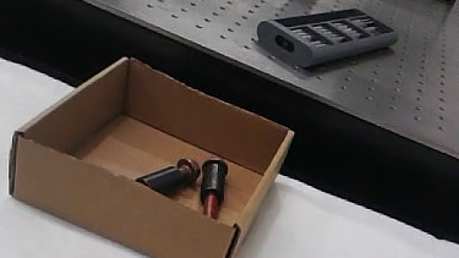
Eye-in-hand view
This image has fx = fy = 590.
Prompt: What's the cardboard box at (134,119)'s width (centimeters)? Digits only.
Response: 15.4

